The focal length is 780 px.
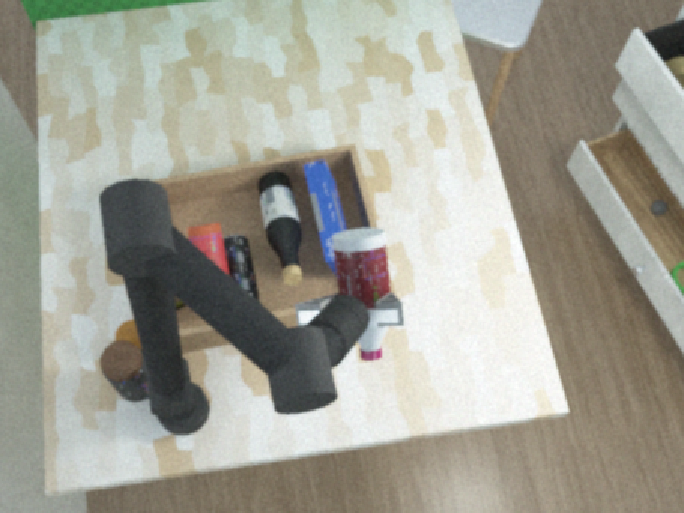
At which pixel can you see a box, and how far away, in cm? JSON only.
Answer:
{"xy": [325, 206], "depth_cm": 131.4}

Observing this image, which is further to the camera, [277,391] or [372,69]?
[372,69]

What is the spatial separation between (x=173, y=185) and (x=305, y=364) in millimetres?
719

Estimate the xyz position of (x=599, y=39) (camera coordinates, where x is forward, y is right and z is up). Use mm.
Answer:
(2590, 828, 695)

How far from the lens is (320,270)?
1373mm

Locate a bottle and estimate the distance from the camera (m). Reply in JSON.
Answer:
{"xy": [281, 223], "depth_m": 1.307}

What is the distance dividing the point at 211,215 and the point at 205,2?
507 mm

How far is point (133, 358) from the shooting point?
1166mm

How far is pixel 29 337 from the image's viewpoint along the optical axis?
166.8 centimetres

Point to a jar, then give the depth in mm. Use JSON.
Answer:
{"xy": [125, 370], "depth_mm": 1158}

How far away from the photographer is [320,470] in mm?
1944

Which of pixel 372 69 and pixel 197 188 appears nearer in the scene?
pixel 197 188

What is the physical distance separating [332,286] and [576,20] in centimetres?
169.9

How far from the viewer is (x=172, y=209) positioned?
1421 millimetres

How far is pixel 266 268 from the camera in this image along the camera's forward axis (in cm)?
137.2

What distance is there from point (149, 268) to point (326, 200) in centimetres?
62.2

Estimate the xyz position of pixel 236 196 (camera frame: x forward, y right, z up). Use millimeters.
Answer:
(1436, -193, 110)

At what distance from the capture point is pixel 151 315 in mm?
847

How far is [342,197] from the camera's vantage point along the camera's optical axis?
4.723 ft
